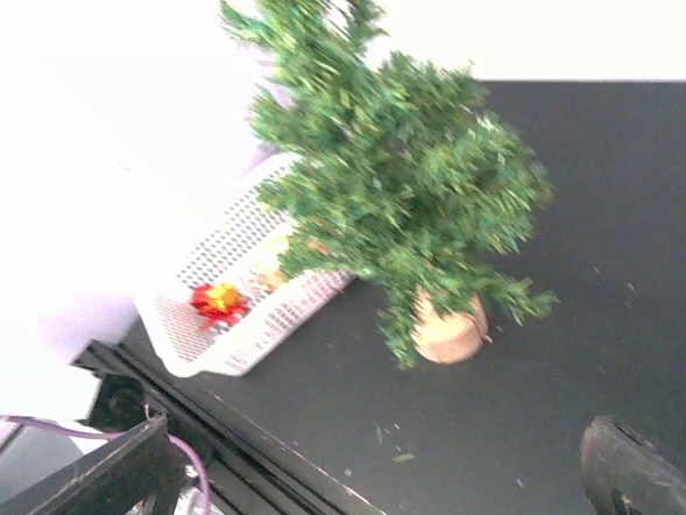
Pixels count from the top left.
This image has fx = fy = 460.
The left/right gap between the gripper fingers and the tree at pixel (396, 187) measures 13 mm right.
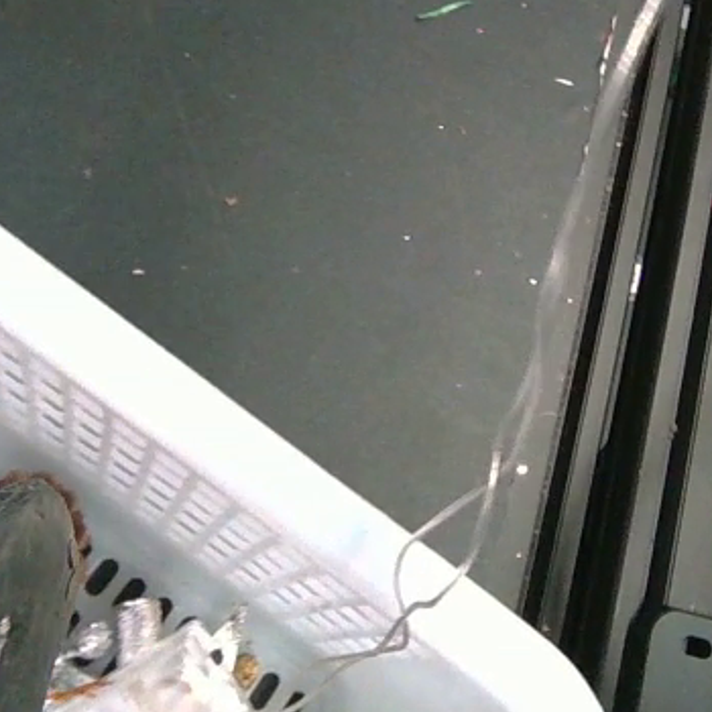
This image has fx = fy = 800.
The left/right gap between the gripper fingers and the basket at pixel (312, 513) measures 25 mm left.
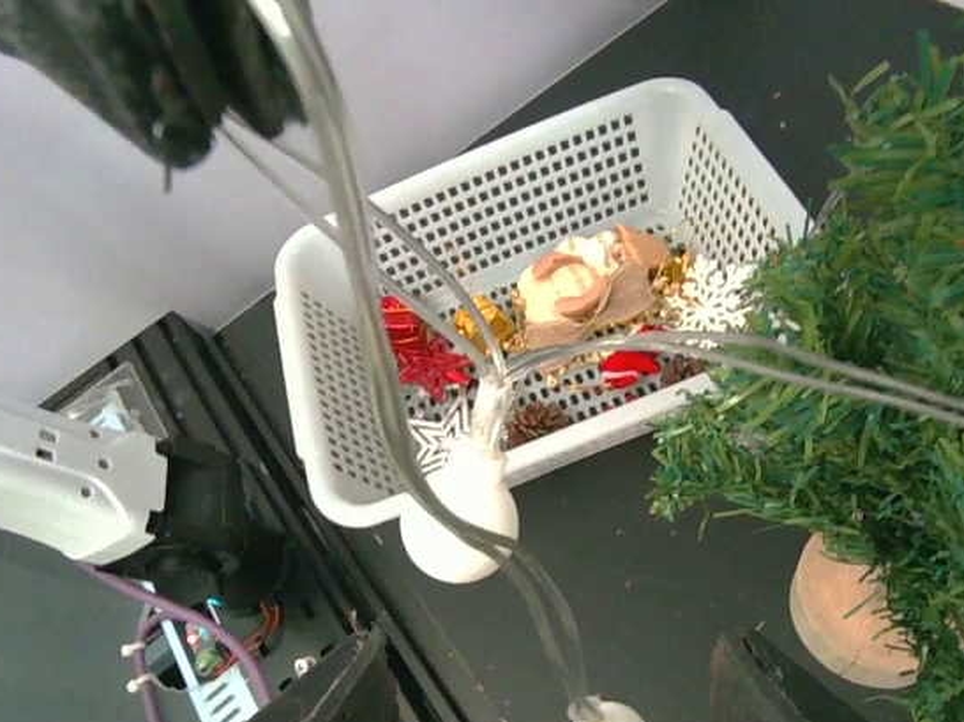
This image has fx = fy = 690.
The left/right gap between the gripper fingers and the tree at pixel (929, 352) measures 86 mm right.
